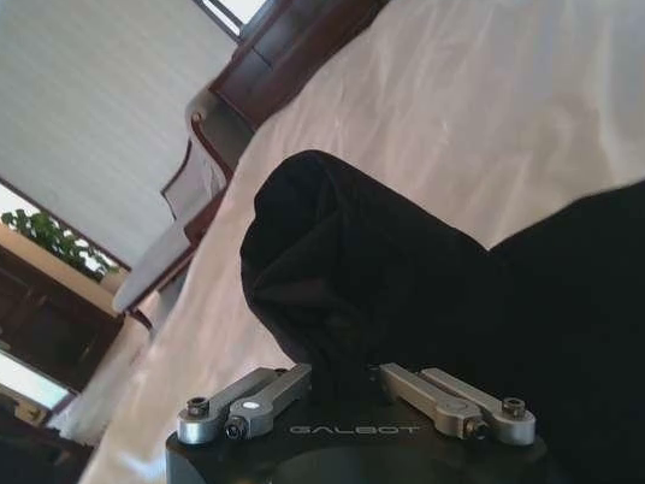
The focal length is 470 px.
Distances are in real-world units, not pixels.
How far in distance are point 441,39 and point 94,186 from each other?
12.832ft

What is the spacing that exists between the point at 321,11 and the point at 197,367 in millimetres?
2609

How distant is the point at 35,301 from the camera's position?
445.8cm

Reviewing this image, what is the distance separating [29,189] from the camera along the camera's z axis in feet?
13.328

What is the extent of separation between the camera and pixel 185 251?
3.378 m

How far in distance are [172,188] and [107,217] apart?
0.786 m

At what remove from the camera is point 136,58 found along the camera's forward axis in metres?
3.442

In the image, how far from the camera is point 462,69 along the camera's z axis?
0.609 meters

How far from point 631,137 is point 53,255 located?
5.577m

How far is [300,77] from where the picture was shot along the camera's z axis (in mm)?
2981

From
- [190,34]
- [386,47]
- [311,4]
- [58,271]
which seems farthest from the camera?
[58,271]

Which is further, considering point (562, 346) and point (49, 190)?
point (49, 190)

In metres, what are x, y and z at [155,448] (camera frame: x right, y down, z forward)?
(-0.205, 0.255, 0.571)

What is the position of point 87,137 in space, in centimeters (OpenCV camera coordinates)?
(-190.3, -84.2, 378.7)

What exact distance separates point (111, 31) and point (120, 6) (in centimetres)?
19.5

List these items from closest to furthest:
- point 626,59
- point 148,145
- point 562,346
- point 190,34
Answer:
point 562,346
point 626,59
point 190,34
point 148,145

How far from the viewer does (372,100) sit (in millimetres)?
846

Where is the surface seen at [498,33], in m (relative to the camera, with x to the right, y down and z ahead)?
(0.223, -0.265, 0.602)

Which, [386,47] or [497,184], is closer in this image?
[497,184]

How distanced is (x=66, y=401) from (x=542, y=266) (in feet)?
16.118

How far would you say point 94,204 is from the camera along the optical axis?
13.520 ft

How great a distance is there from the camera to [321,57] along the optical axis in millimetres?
2891
